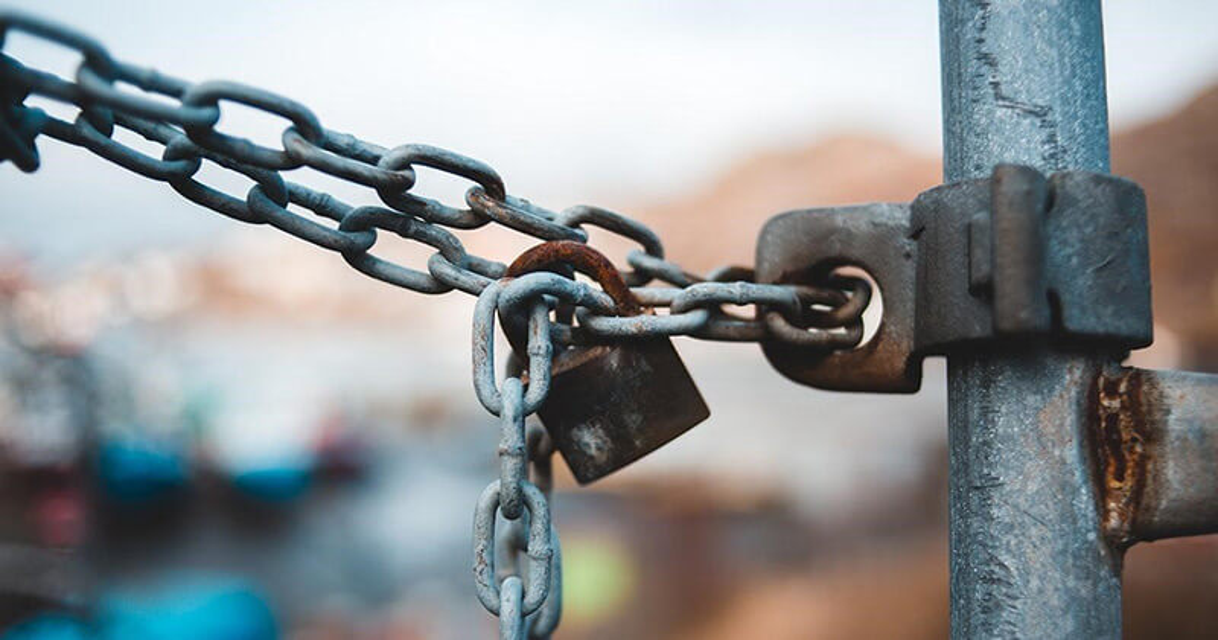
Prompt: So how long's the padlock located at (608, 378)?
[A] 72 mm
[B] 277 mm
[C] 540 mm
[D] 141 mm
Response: A

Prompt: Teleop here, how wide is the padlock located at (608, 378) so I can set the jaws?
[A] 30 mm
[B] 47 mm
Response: B

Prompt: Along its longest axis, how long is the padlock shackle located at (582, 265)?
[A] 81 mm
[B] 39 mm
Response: B

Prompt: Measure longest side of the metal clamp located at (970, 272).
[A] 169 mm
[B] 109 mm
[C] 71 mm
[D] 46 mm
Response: B

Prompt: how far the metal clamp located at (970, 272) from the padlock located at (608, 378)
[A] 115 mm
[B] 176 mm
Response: A

